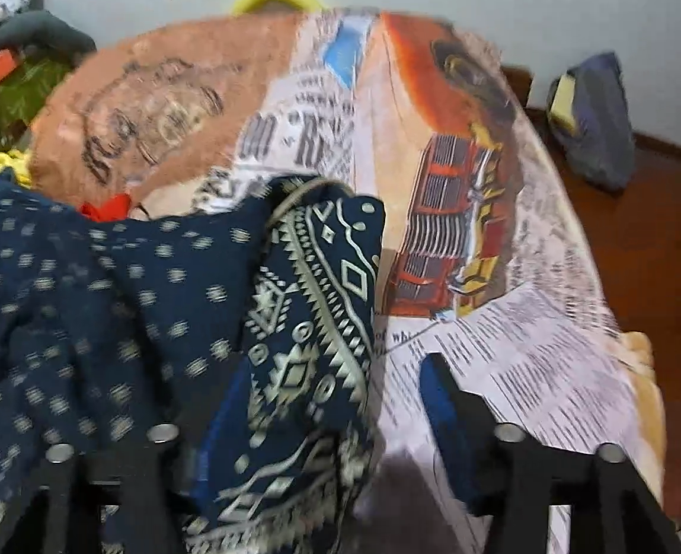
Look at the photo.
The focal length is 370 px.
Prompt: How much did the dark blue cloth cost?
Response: Can't tell from the photo

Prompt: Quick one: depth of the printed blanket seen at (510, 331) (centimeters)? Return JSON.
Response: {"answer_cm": 23.7}

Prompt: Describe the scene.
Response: A dark blue cloth with white patterns is draped over something covered in a colorful print of text and pictures. Two dark gripper fingers reach in from the bottom. Behind them are a reddish-brown floor, a pale wall and a grey item at the right.

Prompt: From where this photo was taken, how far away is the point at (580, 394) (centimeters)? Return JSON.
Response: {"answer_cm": 19.9}

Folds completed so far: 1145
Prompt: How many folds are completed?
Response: 1145 folds have been completed so far.

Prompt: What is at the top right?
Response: A grey bag-like object with a yellow patch

